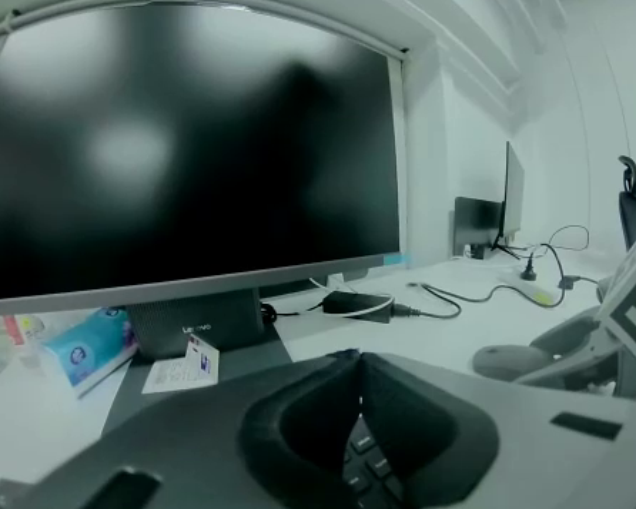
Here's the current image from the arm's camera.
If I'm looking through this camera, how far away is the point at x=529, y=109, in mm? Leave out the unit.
892
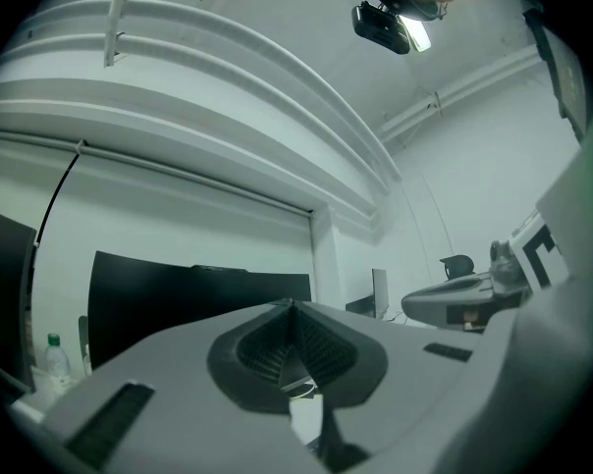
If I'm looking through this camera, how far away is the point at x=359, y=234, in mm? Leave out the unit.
1529
